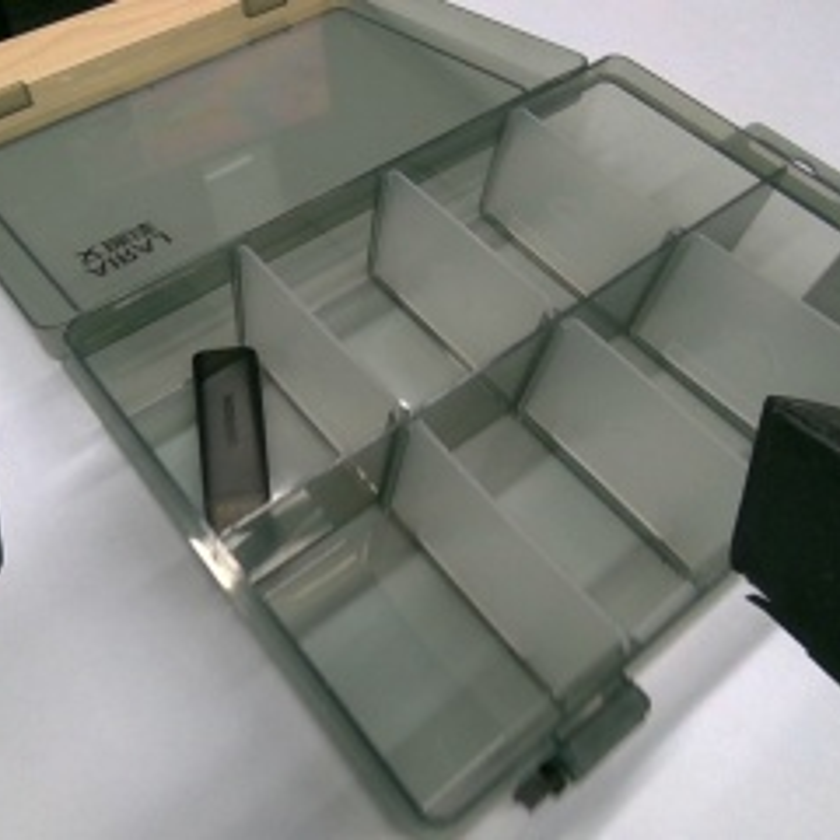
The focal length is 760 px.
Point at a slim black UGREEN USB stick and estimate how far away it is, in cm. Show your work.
Pixel: (225, 369)
Endpoints: (202, 439), (265, 434)
Size in pixels = sqrt((265 - 202)^2 + (439 - 434)^2) = 63 px
True size ≈ 1.6 cm
Distance from the camera = focal length * true size / size in pixels = 760 * 1.6 / 63 = 19.3 cm
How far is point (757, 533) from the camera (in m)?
0.090
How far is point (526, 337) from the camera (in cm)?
17.5
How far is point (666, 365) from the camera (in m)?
0.221
